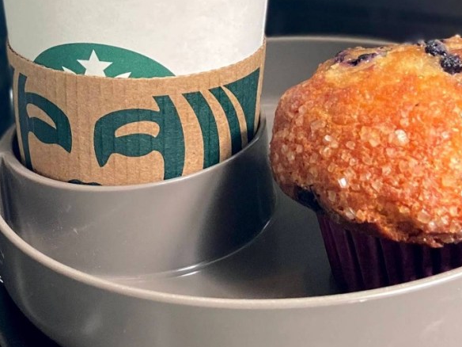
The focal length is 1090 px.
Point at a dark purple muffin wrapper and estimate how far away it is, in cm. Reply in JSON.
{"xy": [394, 257], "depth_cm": 34.3}
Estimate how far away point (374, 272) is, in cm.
35.0
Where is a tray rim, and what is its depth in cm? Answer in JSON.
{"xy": [255, 303], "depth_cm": 29.4}
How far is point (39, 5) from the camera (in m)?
0.34
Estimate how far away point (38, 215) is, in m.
0.35
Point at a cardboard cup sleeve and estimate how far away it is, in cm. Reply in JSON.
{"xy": [131, 120], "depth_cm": 34.2}
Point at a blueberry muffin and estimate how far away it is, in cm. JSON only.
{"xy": [435, 154], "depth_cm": 32.2}
